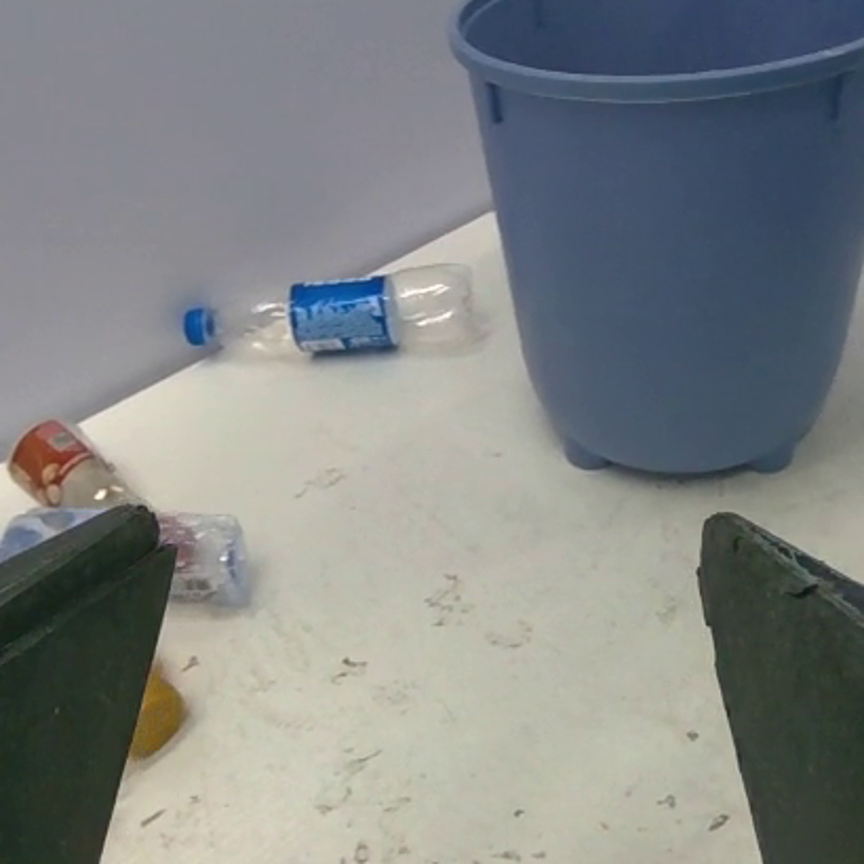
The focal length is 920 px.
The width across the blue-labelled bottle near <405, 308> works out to 5.2 centimetres.
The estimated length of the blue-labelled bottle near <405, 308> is 23.5 centimetres.
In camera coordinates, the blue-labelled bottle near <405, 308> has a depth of 71.6 centimetres.
